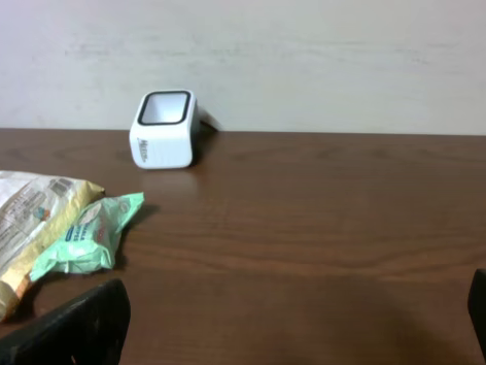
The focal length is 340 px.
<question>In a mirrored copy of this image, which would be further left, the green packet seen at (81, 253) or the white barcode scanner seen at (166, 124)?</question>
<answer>the white barcode scanner</answer>
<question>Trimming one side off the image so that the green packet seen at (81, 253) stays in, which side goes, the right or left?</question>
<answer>right</answer>
